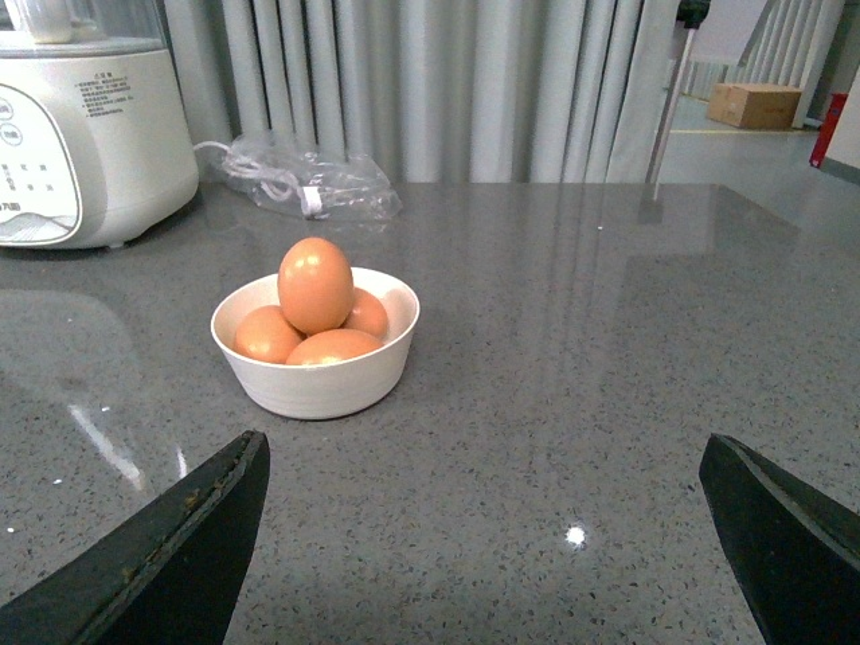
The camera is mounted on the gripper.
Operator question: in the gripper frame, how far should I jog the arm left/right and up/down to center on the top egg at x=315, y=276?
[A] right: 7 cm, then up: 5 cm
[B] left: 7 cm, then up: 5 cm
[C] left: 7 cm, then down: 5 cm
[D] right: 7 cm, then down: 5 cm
[C] left: 7 cm, then down: 5 cm
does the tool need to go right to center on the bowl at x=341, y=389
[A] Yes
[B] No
[B] No
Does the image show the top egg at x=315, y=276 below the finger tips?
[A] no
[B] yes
[A] no
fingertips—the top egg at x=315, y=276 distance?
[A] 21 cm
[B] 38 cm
[A] 21 cm
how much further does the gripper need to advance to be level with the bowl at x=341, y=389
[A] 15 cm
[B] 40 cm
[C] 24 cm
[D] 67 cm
[A] 15 cm
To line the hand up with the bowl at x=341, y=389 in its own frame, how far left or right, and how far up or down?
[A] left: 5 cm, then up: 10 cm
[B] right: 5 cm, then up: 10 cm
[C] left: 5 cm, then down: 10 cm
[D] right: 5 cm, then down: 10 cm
[C] left: 5 cm, then down: 10 cm
